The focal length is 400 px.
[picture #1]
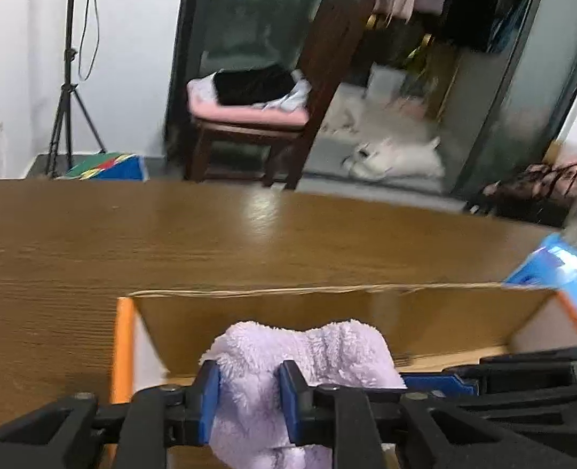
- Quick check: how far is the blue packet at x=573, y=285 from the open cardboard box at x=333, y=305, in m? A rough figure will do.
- That's roughly 0.3 m.
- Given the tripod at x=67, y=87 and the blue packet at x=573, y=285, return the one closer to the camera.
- The blue packet is closer to the camera.
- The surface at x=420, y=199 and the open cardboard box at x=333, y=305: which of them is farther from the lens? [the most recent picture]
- The surface at x=420, y=199 lies farther out.
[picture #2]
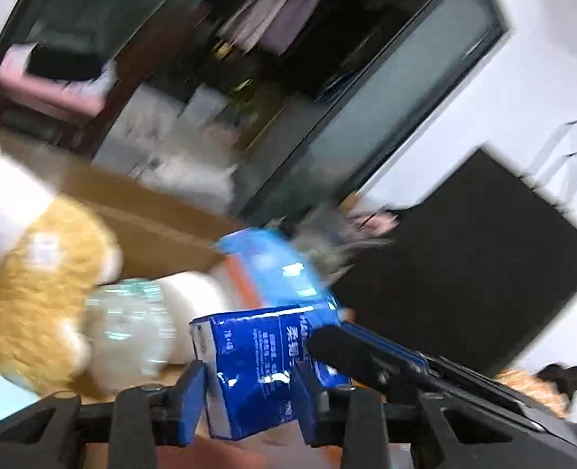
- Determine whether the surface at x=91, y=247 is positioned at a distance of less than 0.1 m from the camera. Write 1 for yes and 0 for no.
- 0
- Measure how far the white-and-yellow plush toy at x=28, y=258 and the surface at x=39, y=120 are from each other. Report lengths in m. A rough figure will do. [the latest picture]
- Approximately 1.2 m.
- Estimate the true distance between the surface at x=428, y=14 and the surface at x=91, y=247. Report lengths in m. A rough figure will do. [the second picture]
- Somewhere around 2.4 m.
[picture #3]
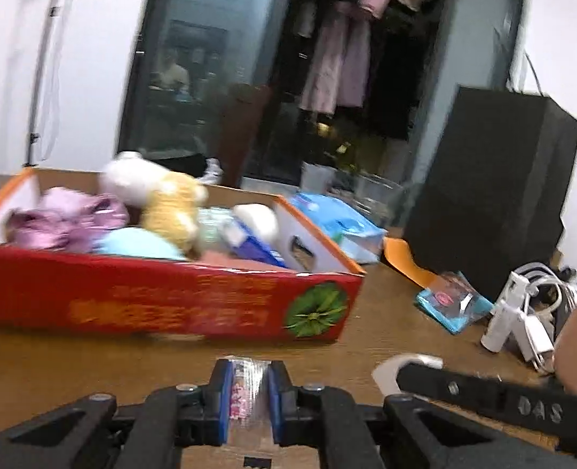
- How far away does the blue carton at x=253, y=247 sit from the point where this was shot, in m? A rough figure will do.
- Somewhere near 0.4 m.
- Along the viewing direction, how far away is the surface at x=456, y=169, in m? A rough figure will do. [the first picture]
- That's 2.3 m.
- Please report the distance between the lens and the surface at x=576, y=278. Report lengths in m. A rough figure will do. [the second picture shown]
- It's 0.4 m away.
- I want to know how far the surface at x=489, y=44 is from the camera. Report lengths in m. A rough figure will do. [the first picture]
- The camera is 2.7 m from the surface at x=489, y=44.
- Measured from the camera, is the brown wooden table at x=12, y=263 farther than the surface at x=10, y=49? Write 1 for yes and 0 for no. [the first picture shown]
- 0
